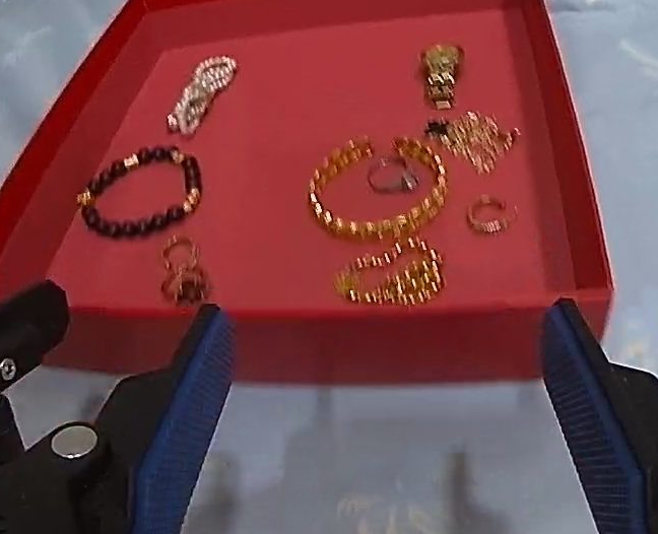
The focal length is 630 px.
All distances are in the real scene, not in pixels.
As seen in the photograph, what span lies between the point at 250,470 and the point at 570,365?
0.438 feet

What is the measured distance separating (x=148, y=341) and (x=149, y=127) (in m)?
0.170

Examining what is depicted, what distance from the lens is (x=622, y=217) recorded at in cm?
23.1

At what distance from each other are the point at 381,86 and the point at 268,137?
0.210 feet

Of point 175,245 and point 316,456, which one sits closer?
point 316,456

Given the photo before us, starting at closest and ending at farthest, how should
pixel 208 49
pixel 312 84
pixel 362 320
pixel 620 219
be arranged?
pixel 362 320, pixel 620 219, pixel 312 84, pixel 208 49

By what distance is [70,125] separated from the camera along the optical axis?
0.981 feet

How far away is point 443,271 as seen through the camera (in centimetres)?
23.8

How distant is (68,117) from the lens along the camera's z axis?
297mm

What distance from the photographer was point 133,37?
0.352 metres

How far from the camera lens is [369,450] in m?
0.200

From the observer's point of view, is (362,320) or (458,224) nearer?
(362,320)

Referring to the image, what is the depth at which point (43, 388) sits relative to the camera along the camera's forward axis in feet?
0.790

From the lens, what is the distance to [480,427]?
0.196 metres

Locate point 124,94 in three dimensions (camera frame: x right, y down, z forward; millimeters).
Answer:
(-122, -97, 346)

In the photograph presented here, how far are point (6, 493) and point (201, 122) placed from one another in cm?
28.2

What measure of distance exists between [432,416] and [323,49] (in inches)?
9.03

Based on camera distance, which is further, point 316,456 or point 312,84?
point 312,84

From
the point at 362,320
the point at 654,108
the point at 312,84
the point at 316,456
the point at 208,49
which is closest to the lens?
the point at 362,320

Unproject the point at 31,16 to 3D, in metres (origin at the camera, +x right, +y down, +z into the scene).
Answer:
(-0.250, -0.194, 0.447)

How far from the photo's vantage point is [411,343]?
0.187 m

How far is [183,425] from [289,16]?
0.316 m

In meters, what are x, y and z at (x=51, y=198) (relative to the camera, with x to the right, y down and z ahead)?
(-0.136, -0.029, 0.286)
